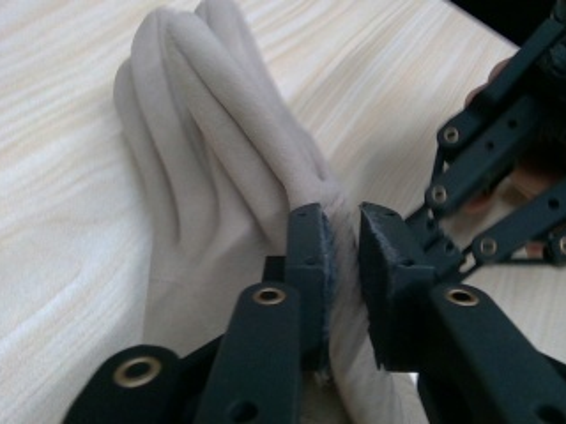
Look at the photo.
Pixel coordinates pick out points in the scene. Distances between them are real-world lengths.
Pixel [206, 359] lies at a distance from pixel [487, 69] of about 312 mm.
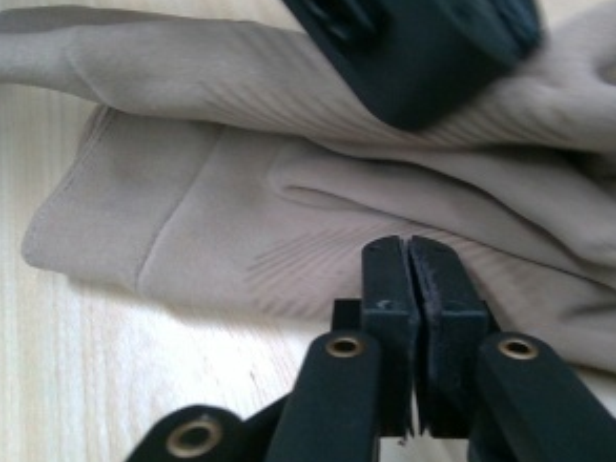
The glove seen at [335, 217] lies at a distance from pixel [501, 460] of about 66 mm.
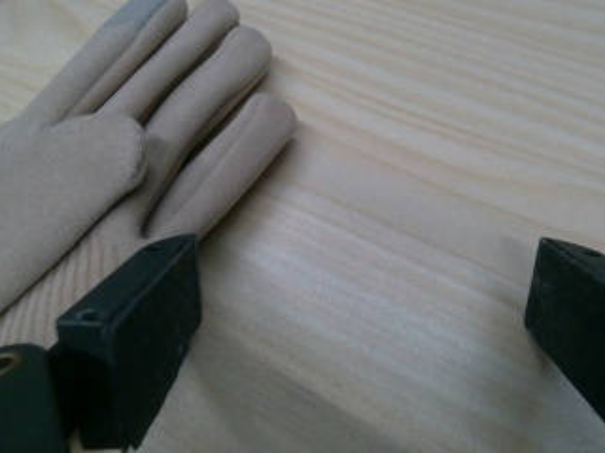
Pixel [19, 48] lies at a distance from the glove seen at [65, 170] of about 102 mm.
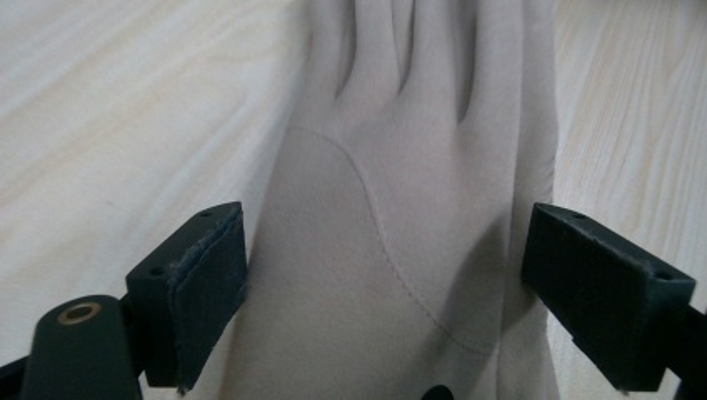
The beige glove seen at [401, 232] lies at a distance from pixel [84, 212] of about 105 mm.
